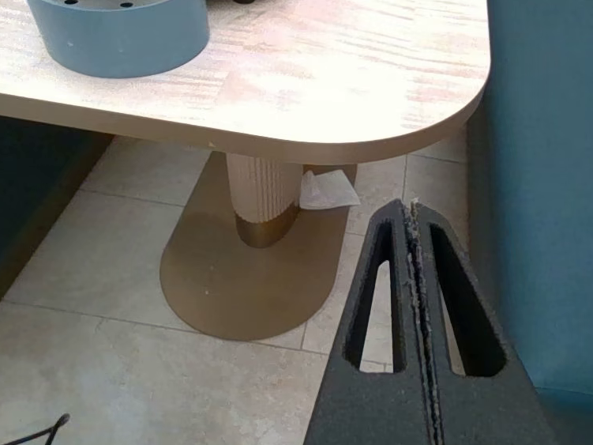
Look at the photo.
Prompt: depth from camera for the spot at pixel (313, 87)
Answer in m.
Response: ~0.371m

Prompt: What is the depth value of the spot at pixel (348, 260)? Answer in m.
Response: ~1.155m

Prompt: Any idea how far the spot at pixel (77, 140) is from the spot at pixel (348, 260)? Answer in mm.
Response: ~675mm

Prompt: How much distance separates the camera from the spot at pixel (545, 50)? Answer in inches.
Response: ~38.2in

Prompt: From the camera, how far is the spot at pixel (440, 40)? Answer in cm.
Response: ~41.8cm

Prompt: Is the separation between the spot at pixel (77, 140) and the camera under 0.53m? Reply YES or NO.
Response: NO

